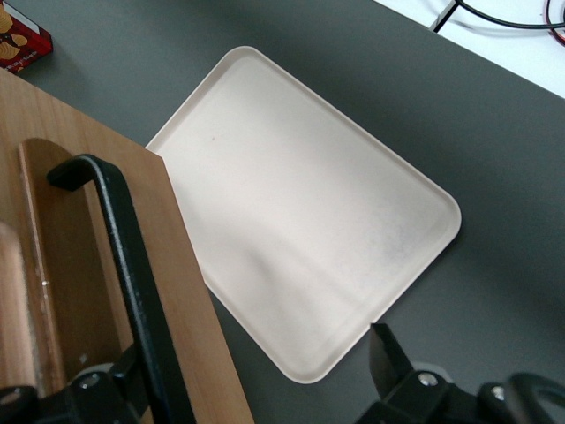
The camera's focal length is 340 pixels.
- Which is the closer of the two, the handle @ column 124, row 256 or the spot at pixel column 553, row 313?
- The handle @ column 124, row 256.
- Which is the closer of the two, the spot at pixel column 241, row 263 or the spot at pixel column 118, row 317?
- The spot at pixel column 118, row 317.
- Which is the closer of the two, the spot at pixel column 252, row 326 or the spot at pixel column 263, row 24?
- The spot at pixel column 252, row 326.
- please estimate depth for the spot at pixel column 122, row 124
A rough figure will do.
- About 511 mm.
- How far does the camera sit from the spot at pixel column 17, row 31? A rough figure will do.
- About 531 mm.
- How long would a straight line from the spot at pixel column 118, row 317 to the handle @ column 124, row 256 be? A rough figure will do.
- About 45 mm.
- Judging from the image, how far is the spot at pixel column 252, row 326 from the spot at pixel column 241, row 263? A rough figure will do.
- About 76 mm.
